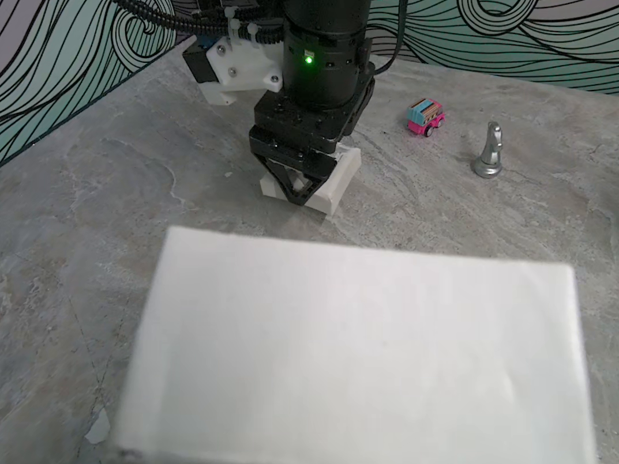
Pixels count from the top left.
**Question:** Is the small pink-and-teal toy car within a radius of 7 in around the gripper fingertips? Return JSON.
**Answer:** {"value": false}

